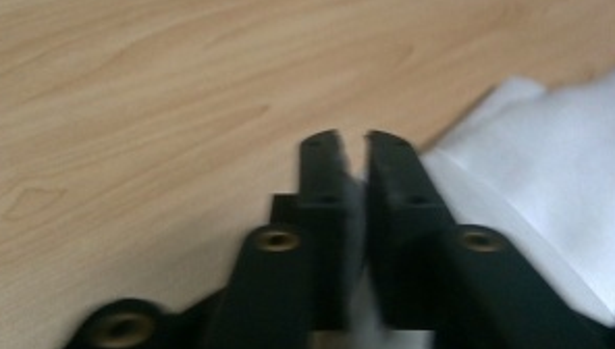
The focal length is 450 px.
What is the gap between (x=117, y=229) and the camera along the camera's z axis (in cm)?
16.7

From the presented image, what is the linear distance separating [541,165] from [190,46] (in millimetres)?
182

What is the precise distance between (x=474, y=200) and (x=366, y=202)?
11.6 centimetres

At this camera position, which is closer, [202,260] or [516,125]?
[202,260]

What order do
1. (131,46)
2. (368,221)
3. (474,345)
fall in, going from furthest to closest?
(131,46) → (368,221) → (474,345)

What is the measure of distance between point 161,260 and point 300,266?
0.360ft

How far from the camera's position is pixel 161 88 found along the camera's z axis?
20.7 centimetres

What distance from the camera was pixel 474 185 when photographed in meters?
0.202

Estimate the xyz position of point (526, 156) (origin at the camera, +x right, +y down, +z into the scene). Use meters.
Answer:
(0.106, -0.009, 0.217)

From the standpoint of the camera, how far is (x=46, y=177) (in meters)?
0.173

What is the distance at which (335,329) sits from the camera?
81mm

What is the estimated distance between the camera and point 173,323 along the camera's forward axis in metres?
0.063

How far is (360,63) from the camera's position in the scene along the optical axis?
240 millimetres

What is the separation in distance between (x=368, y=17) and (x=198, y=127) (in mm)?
129

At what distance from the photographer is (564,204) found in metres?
0.205

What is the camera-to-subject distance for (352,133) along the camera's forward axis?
0.213 meters

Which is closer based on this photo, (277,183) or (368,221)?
(368,221)

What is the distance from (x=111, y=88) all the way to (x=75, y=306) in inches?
3.87

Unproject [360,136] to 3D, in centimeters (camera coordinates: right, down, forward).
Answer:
(2.5, -1.8, 21.3)

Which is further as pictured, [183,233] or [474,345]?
[183,233]

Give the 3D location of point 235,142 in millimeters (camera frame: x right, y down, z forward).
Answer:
(-31, -14, 198)

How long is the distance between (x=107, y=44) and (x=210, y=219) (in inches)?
4.25

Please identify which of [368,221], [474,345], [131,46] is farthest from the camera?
[131,46]
